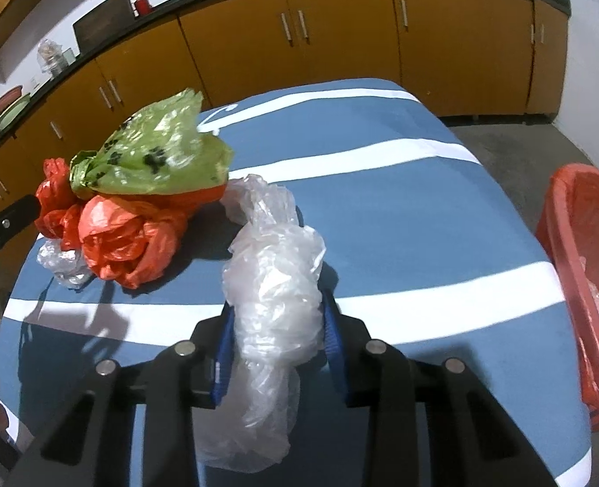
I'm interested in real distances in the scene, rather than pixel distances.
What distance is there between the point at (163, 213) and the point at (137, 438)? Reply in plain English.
The distance from the point at (163, 213) to the point at (137, 438) is 139 millimeters.
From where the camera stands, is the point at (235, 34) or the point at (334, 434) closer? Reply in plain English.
Out of the point at (235, 34) and the point at (334, 434), closest to the camera is the point at (334, 434).
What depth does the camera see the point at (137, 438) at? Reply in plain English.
The camera is separated from the point at (137, 438) by 100 millimeters.
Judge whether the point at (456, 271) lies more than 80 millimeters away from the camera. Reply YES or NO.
YES
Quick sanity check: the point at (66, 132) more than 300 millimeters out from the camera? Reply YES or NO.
YES
